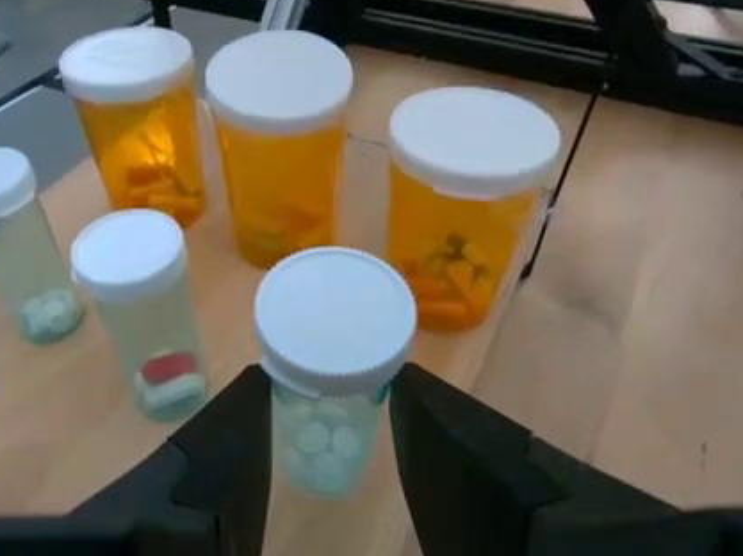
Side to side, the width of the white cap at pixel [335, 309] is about 26 millimetres.
